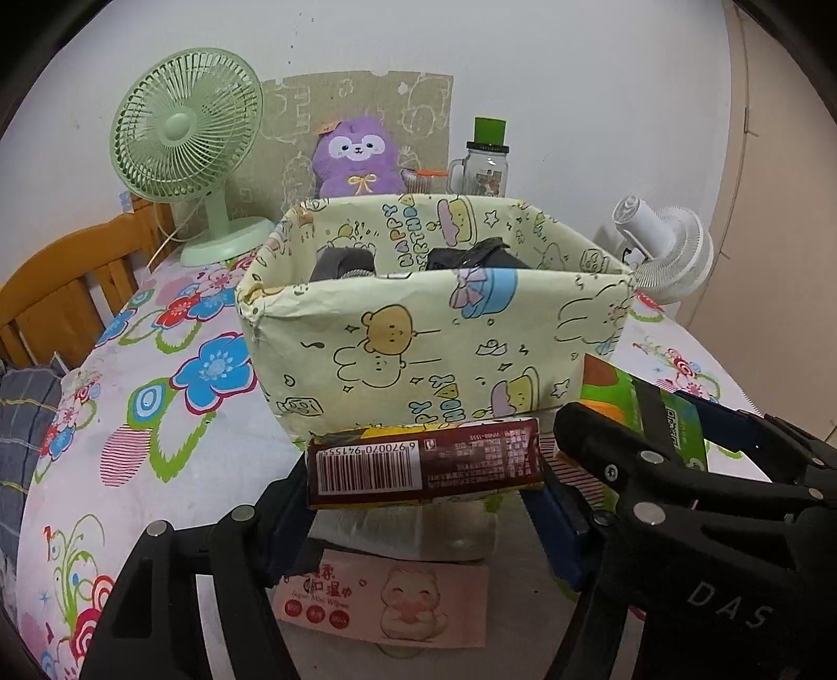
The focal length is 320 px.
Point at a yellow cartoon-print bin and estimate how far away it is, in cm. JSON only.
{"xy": [434, 335], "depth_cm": 13.0}
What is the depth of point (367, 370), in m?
0.137
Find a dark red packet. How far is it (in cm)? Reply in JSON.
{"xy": [424, 463], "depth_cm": 8.9}
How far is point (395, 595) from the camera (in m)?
0.108
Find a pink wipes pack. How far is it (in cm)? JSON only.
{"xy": [387, 602], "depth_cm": 10.5}
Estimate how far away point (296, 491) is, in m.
0.083
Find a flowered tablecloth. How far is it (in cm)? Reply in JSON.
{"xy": [173, 419], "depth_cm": 17.5}
